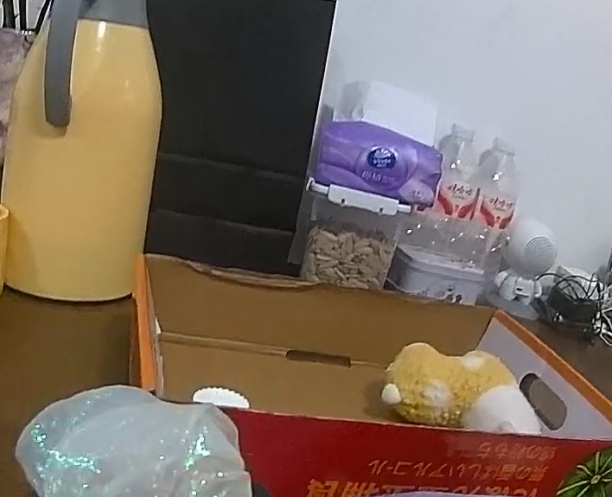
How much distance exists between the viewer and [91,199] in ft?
1.72

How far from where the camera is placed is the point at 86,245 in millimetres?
532

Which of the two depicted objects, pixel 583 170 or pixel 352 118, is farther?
pixel 583 170

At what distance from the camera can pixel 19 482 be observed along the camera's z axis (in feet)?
0.97

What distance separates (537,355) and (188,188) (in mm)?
394

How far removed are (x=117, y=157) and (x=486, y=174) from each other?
522mm

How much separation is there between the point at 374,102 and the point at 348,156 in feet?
0.33

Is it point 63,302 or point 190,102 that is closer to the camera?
point 63,302

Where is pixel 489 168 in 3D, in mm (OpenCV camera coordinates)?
(254, -113, 858)

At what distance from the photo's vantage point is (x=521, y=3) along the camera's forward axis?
32.55 inches

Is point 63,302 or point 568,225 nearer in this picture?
point 63,302

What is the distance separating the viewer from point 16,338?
450 mm

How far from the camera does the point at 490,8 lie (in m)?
0.82

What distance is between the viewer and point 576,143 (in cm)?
90.3

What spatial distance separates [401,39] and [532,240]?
315mm

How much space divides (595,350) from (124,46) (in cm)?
68.9

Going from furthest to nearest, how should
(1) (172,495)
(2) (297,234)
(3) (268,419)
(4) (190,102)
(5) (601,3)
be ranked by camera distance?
(5) (601,3), (2) (297,234), (4) (190,102), (3) (268,419), (1) (172,495)

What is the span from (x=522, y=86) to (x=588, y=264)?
0.30 m

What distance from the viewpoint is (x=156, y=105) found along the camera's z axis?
553 mm

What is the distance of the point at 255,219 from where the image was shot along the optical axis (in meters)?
0.71

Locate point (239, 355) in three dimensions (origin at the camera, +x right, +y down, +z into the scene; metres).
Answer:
(-0.054, 0.086, 0.514)

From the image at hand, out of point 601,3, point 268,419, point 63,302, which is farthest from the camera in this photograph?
point 601,3

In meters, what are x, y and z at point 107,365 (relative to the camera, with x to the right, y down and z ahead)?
(-0.143, 0.084, 0.448)
